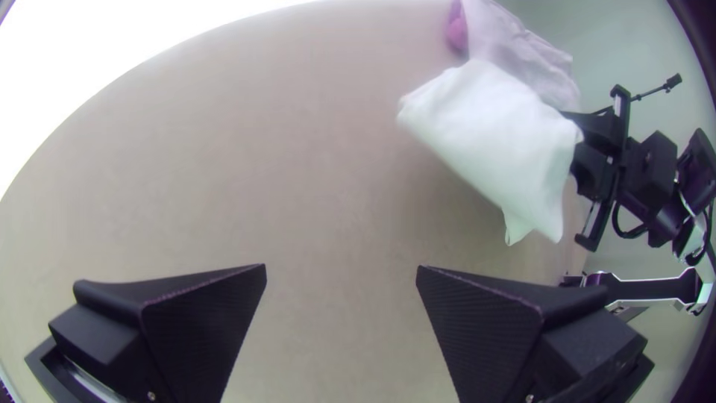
Operator: Depth-wise, which is further back, point x=466, y=121 or point x=318, y=15?
A: point x=318, y=15
B: point x=466, y=121
Robot: A
Operator: Point x=448, y=304 — depth?
A: 3.2 inches
B: 2.2 inches
Robot: A
Operator: Need depth of point x=418, y=80 from the camera.
A: 2.6 inches
B: 11.8 inches
C: 25.2 inches
D: 5.5 inches
Robot: B
